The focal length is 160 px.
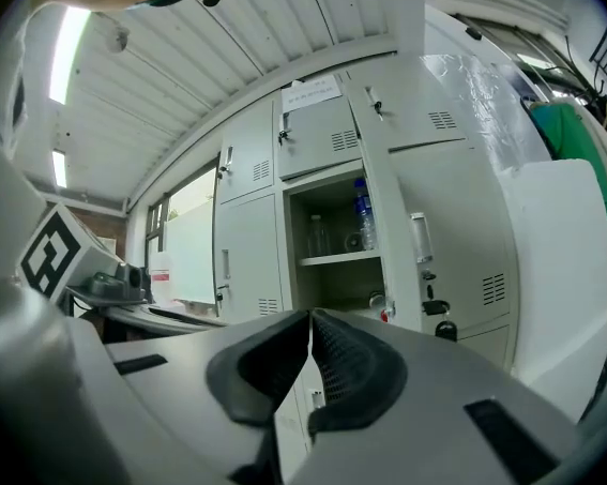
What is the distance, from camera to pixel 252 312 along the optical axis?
0.49 m

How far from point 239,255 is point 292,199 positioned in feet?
0.84

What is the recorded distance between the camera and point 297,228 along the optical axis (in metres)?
0.54

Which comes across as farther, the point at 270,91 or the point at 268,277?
the point at 270,91

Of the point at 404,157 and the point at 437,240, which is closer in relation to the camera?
the point at 437,240

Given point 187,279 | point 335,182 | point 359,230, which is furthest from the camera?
point 187,279

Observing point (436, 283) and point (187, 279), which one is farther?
point (187, 279)

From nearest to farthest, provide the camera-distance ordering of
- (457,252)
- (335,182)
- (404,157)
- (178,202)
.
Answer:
(457,252) < (404,157) < (335,182) < (178,202)

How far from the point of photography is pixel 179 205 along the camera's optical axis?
7.487ft

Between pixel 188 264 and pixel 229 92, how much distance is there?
212.8 centimetres

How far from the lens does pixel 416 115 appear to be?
1.013 ft

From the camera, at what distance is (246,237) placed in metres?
0.52

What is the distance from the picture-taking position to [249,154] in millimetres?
554

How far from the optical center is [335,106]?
41.4 cm

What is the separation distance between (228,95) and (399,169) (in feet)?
6.47

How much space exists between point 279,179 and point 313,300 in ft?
1.47

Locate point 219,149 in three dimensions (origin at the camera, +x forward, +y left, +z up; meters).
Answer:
(1.735, 1.068, 1.151)

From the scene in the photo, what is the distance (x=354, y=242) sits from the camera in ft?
1.83

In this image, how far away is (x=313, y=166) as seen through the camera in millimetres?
422

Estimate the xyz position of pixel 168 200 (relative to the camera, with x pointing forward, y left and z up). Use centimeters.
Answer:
(246.4, 250.2, 72.1)

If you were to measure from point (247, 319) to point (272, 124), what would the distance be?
0.70 m

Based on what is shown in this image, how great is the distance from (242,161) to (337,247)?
1.842 feet

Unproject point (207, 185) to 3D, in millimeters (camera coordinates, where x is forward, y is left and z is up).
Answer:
(1965, 1326, 753)
